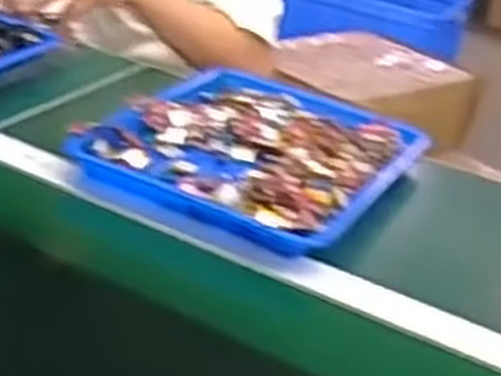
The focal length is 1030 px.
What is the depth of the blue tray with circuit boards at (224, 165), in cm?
98.5
